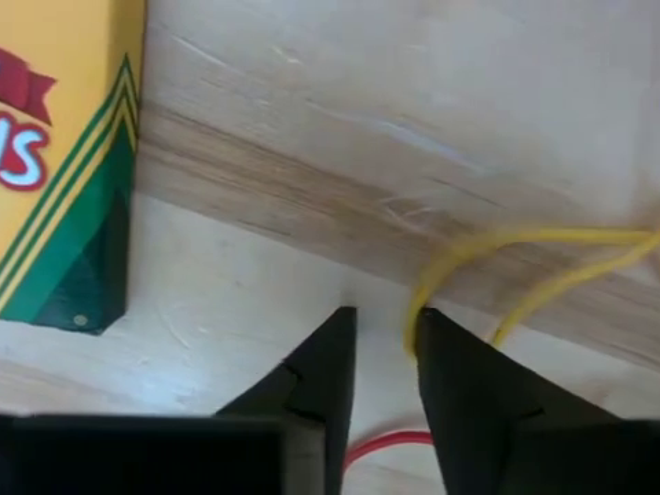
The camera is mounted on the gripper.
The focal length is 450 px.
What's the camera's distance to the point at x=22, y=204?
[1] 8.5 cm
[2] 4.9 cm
[1]
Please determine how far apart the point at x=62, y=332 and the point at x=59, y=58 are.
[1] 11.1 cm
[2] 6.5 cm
[2]
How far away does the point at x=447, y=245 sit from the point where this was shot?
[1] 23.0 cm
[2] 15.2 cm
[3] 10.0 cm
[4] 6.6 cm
[3]
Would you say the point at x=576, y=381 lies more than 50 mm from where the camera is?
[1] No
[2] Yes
[2]
